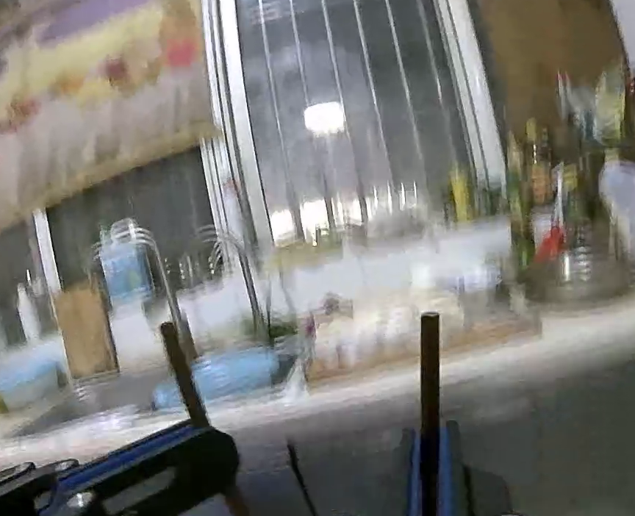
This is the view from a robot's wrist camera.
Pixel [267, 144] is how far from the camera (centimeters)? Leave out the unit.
134.3
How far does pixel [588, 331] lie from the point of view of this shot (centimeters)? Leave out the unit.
59.6
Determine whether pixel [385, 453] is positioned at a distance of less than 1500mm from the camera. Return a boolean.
True
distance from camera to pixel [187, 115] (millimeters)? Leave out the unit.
1244
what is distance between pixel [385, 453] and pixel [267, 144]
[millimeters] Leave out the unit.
995
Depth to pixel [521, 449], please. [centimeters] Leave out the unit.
58.9
